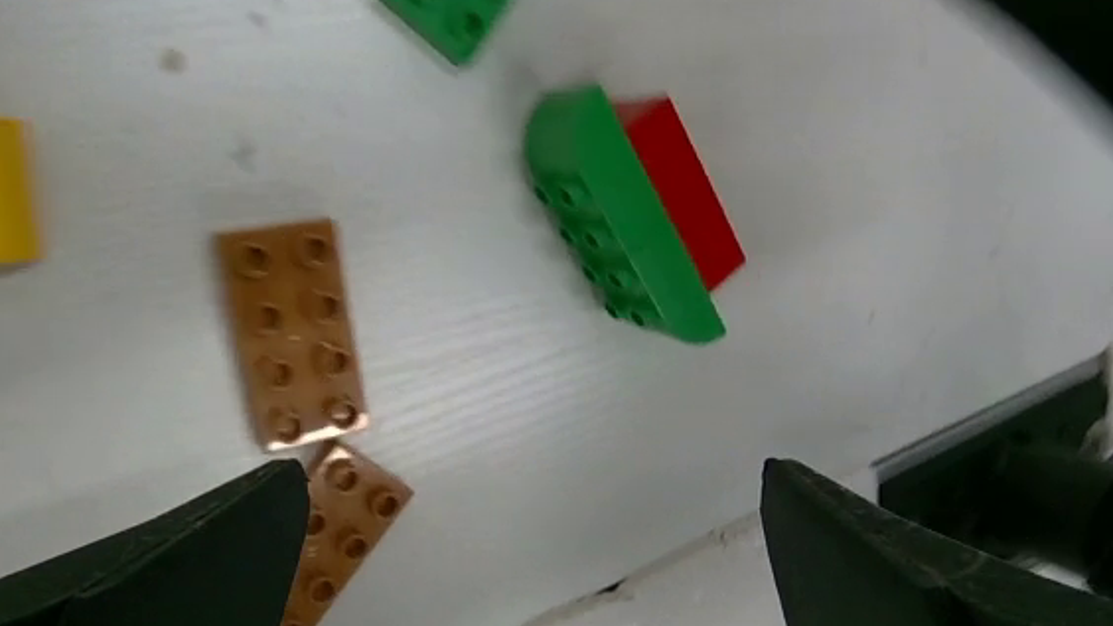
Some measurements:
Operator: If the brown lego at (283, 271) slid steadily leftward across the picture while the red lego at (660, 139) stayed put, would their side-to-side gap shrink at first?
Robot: no
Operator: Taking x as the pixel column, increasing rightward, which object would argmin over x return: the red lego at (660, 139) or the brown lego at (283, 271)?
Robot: the brown lego
